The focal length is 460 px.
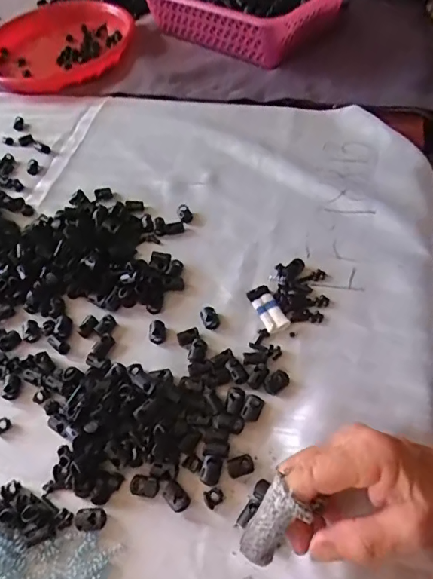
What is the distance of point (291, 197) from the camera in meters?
0.475

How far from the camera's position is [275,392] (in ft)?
1.163

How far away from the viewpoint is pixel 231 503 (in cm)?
31.3

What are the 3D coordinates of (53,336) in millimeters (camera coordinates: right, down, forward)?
(-141, 41, 393)

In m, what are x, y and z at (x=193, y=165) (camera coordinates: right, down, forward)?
(-0.026, -0.142, 0.530)

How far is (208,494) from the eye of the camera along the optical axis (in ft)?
1.038

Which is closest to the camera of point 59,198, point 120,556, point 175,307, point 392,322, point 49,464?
point 120,556

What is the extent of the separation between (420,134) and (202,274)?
10.62 inches

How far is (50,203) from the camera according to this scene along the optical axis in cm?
51.7

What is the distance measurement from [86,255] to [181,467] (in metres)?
0.218

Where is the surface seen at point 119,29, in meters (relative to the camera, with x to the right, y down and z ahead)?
(-0.148, -0.395, 0.709)

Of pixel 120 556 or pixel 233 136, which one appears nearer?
pixel 120 556

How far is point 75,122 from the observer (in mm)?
603

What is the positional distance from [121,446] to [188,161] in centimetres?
33.3

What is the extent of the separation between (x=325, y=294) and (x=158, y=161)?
10.45 inches

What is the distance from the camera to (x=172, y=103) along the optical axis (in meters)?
0.599

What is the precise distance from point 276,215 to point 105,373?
0.760 ft

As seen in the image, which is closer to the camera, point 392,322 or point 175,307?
point 392,322

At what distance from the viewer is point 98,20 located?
28.60 inches

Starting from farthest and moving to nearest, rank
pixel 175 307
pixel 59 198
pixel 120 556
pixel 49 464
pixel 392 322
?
pixel 59 198 → pixel 175 307 → pixel 392 322 → pixel 49 464 → pixel 120 556

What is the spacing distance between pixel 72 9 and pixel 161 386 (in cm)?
68.9

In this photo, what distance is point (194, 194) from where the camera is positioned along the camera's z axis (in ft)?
1.649
